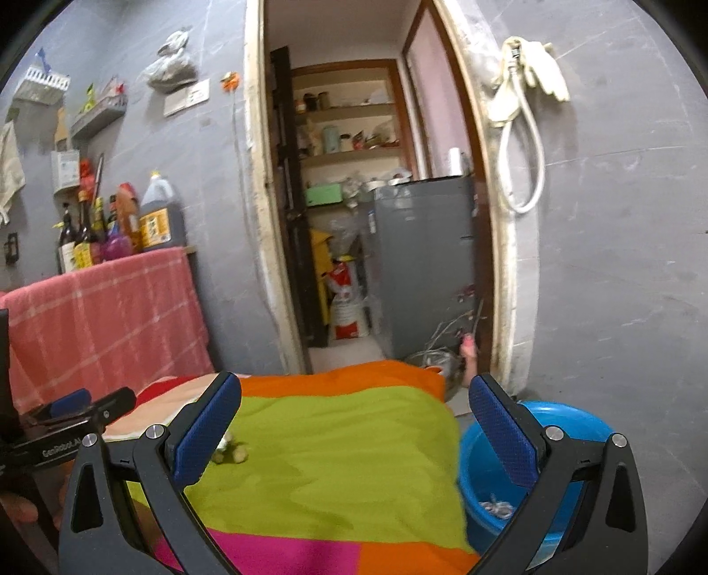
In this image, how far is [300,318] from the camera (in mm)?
905

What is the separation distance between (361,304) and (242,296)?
1050 millimetres

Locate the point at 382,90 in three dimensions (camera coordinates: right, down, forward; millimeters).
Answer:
(245, -1642, 1717)

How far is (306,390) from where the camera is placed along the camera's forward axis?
1.182 feet

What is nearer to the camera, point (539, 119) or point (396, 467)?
point (396, 467)

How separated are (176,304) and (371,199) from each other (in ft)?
2.849

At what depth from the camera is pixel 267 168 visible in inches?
27.39

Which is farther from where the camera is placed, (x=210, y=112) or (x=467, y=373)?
(x=467, y=373)

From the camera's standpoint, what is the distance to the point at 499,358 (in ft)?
2.825

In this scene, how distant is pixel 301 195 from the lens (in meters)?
1.526

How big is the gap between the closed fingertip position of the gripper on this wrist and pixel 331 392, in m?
0.243

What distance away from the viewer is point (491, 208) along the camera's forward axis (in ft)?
2.482

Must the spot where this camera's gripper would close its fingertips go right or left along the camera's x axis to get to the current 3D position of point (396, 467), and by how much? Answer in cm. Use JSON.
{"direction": "right", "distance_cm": 3.8}

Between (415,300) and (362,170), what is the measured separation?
48.90 inches

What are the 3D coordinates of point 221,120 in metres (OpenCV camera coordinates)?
(-0.388, -0.517, 0.619)

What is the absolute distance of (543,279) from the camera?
73.1 centimetres

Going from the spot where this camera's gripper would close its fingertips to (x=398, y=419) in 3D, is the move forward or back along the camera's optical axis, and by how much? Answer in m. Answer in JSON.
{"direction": "forward", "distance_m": 0.139}

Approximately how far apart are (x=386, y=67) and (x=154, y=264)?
7.170 ft

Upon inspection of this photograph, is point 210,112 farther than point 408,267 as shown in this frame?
No

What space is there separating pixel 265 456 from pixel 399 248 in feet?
3.236

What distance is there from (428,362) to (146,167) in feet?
4.281

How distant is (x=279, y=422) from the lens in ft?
0.978

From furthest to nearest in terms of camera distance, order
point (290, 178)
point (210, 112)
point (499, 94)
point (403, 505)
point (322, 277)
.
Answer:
point (322, 277) > point (290, 178) > point (210, 112) > point (499, 94) > point (403, 505)

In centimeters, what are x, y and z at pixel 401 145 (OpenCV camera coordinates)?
(37.8, -113.9, 182.5)

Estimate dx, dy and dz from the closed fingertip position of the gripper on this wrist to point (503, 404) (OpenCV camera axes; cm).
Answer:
(5.4, 0.3, -4.8)

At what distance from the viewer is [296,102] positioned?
67.66 inches

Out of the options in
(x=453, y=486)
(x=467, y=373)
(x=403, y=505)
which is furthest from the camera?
(x=467, y=373)
